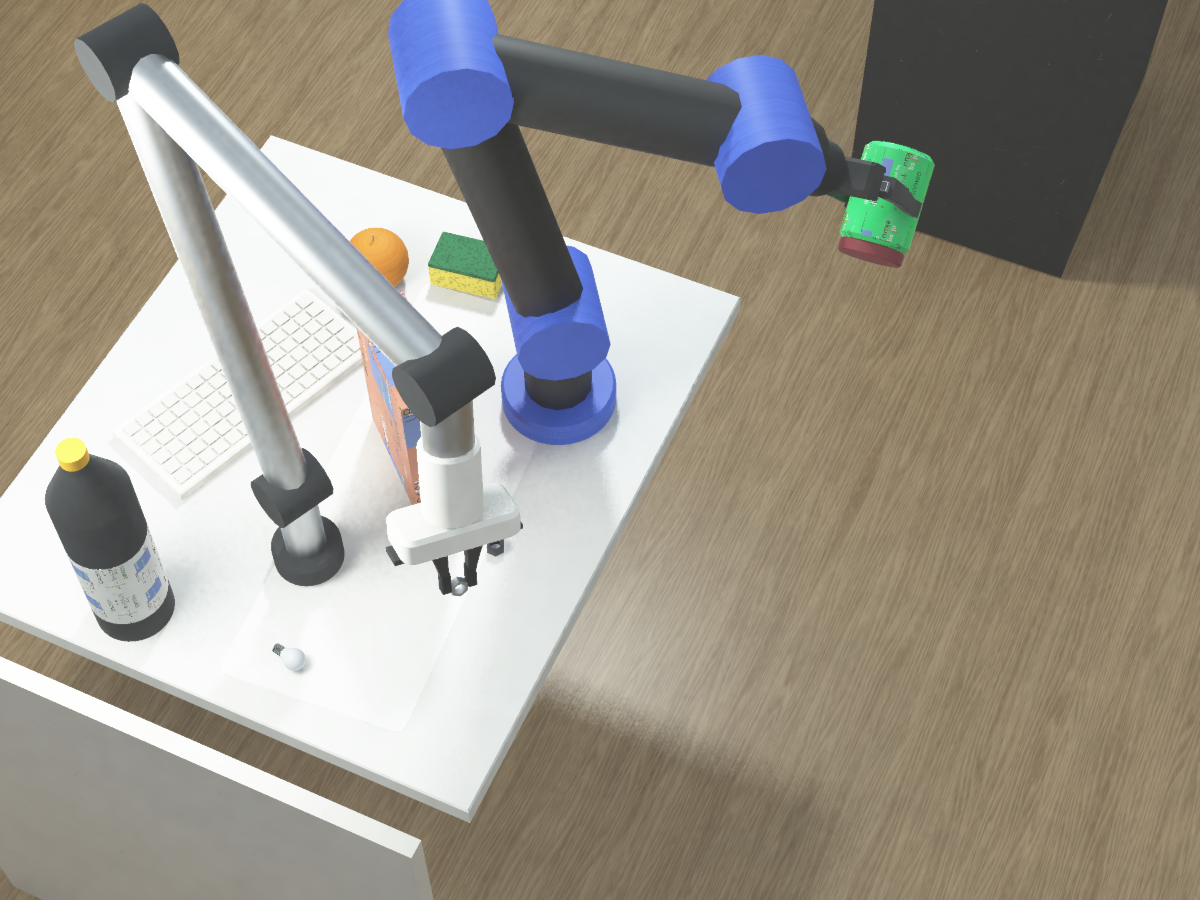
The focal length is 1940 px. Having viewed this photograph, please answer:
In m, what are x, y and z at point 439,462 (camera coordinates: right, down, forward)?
(-0.139, 0.011, 1.678)

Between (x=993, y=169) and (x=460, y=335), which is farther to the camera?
(x=993, y=169)

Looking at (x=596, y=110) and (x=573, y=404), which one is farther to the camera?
(x=573, y=404)

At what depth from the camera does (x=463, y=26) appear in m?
1.804

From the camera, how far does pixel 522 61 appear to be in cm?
181.7

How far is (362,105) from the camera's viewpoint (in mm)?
3475

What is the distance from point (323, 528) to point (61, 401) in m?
1.127

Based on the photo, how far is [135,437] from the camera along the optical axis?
2272 millimetres

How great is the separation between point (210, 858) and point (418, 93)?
2.912 ft

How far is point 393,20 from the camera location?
184.4cm

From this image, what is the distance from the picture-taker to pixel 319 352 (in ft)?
7.677

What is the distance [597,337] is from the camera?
2.139 metres

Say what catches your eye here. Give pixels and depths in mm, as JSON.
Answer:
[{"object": "bottle", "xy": [108, 543], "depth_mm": 1976}, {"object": "bulb", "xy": [290, 656], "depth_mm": 2099}]

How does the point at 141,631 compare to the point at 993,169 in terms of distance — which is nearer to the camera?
the point at 141,631

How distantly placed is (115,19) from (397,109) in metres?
1.835

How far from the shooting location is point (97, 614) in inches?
82.98

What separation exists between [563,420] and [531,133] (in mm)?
1289

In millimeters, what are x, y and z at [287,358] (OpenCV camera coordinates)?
(-376, -110, 2335)
